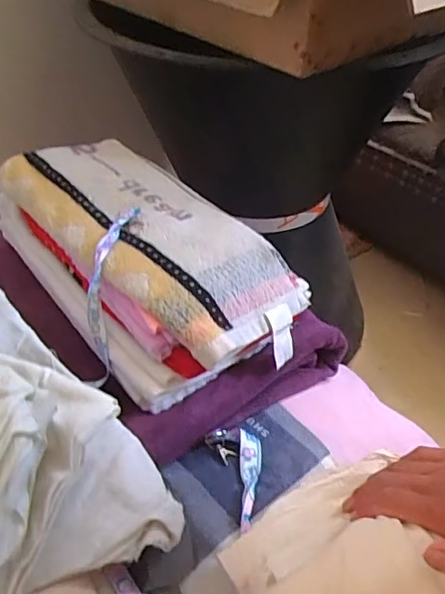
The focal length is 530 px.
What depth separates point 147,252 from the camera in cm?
49.2

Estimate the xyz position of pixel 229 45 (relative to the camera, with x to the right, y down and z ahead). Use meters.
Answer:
(0.009, -0.310, 0.664)

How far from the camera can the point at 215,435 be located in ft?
1.60

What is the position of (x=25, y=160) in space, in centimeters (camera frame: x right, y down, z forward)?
(-21.7, -15.0, 58.3)

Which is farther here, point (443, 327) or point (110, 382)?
point (443, 327)

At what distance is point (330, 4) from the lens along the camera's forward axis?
60.1 cm

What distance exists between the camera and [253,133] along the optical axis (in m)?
0.83

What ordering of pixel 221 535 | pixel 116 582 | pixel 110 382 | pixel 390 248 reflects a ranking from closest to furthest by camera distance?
pixel 116 582 → pixel 221 535 → pixel 110 382 → pixel 390 248

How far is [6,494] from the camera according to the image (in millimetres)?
304

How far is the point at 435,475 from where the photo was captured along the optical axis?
0.41 metres

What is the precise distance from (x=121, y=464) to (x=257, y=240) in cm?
25.3

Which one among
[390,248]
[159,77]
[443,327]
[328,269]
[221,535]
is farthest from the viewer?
[390,248]

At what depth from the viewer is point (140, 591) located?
1.301 ft

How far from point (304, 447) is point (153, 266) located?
0.726 ft

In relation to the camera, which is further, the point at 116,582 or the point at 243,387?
the point at 243,387

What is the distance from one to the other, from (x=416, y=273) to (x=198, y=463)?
1124 millimetres

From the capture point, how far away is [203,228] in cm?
53.2

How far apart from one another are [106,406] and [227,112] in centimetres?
54.2

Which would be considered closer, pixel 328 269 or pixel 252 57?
pixel 252 57

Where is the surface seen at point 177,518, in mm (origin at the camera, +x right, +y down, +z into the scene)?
(-34, 167, 395)

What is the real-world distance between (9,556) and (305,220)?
0.81 m

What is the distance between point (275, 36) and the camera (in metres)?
0.59

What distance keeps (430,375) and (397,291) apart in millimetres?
267
